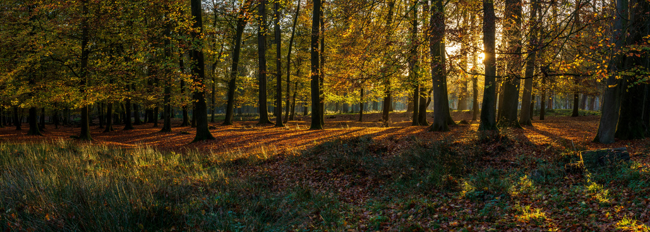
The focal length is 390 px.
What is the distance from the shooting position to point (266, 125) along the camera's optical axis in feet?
86.8

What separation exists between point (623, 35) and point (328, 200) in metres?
8.63

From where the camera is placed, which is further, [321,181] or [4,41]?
[4,41]

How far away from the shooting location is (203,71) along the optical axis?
18546 mm

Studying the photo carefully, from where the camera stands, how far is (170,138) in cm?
2096

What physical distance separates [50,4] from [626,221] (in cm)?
1755

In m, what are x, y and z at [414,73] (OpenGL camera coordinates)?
(3.93, 1.85, -16.96)

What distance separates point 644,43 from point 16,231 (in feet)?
40.0

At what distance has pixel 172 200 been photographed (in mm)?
6934

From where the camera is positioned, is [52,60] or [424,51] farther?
[52,60]

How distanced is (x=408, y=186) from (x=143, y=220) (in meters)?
5.28

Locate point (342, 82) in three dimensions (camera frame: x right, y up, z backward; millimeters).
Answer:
(912, 1623, -19166)

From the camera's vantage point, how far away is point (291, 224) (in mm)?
6563

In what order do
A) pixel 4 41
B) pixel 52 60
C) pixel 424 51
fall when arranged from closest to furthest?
1. pixel 424 51
2. pixel 4 41
3. pixel 52 60

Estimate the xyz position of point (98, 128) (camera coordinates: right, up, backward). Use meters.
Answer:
(-16.77, -0.90, -31.28)

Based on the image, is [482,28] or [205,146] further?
[205,146]

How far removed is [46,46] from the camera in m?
17.6

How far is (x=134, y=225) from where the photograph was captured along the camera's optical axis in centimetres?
527

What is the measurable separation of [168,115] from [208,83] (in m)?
3.35

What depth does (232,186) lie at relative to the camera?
8.96 m

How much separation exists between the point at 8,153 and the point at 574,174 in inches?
622

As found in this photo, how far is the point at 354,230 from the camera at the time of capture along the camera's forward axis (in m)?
6.33

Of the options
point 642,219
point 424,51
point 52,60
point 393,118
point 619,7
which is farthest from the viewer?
point 393,118
